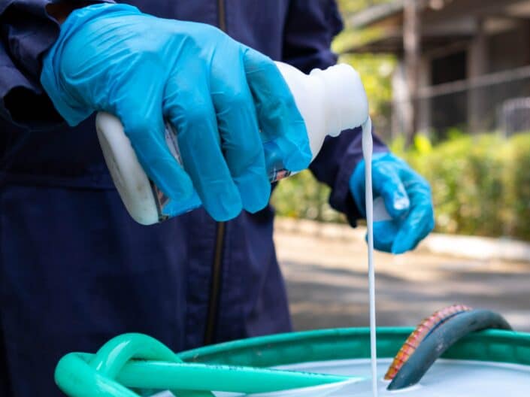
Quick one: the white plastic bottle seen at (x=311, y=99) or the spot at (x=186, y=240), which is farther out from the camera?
spot at (x=186, y=240)
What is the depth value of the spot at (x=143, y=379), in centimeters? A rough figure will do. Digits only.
107
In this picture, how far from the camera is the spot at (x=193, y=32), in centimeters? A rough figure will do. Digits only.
106
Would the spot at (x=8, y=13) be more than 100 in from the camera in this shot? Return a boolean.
false
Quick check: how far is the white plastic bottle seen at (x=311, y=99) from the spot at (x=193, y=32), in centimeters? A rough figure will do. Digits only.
11
